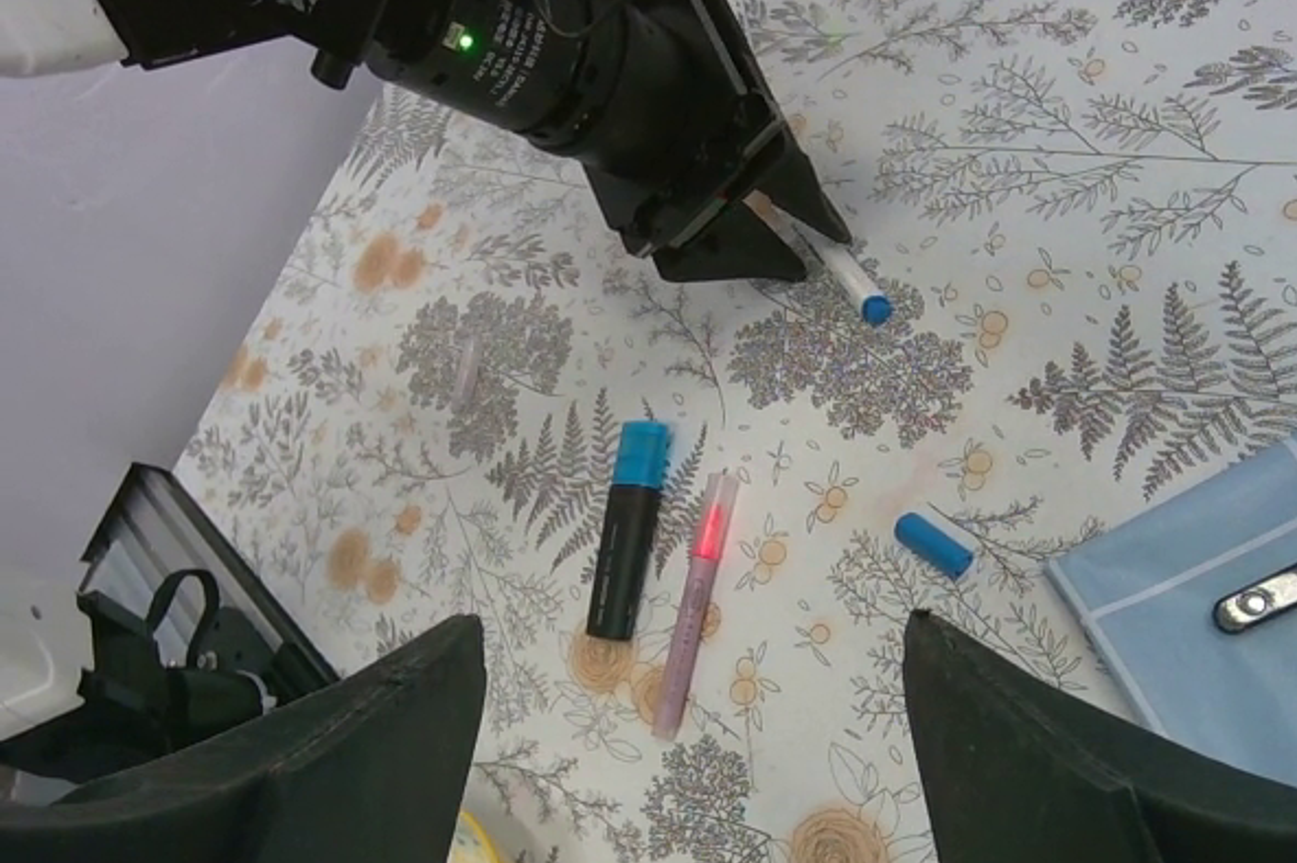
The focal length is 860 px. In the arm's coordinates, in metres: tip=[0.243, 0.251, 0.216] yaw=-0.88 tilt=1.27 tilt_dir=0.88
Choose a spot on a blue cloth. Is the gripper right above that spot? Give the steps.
Blue cloth: pixel (1287, 699)
Spot straight below the gripper: (992, 740)
Gap right in the image ≈ 0.092 m
Gap up in the image ≈ 0.007 m
Image right, in the arm's axes = (cos(yaw), sin(yaw)) = (cos(-0.88), sin(-0.88)) = (0.637, -0.771)
Image up, in the arm's axes = (-sin(yaw), cos(yaw)) = (0.771, 0.637)
Move = gap right · image right + gap up · image up = 0.092 · (0.637, -0.771) + 0.007 · (0.771, 0.637) = (0.064, -0.066) m
Goal = tip + move = (0.243, 0.251) + (0.064, -0.066) = (0.307, 0.185) m
Length of the move = √(0.064² + (-0.066)²) = 0.092 m
Lined up (within 0.02 m)? 0.092 ≥ 0.02, so no
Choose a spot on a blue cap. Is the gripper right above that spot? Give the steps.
Blue cap: pixel (640, 465)
Spot straight below the gripper: (992, 740)
Gap right in the image ≈ -0.145 m
Gap up in the image ≈ 0.133 m
Image right, in the arm's axes = (cos(yaw), sin(yaw)) = (cos(-0.88), sin(-0.88)) = (0.637, -0.771)
Image up, in the arm's axes = (-sin(yaw), cos(yaw)) = (0.771, 0.637)
Move = gap right · image right + gap up · image up = -0.145 · (0.637, -0.771) + 0.133 · (0.771, 0.637) = (0.010, 0.197) m
Goal = tip + move = (0.243, 0.251) + (0.010, 0.197) = (0.253, 0.448) m
Length of the move = √(0.010² + 0.197²) = 0.197 m
Lined up (within 0.02 m)? 0.197 ≥ 0.02, so no
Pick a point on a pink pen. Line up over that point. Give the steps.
Pink pen: pixel (724, 487)
Spot straight below the gripper: (992, 740)
Gap right in the image ≈ -0.102 m
Gap up in the image ≈ 0.114 m
Image right, in the arm's axes = (cos(yaw), sin(yaw)) = (cos(-0.88), sin(-0.88)) = (0.637, -0.771)
Image up, in the arm's axes = (-sin(yaw), cos(yaw)) = (0.771, 0.637)
Move = gap right · image right + gap up · image up = -0.102 · (0.637, -0.771) + 0.114 · (0.771, 0.637) = (0.023, 0.151) m
Goal = tip + move = (0.243, 0.251) + (0.023, 0.151) = (0.266, 0.402) m
Length of the move = √(0.023² + 0.151²) = 0.153 m
Lined up before the move (within 0.02 m)? 0.153 ≥ 0.02, so no
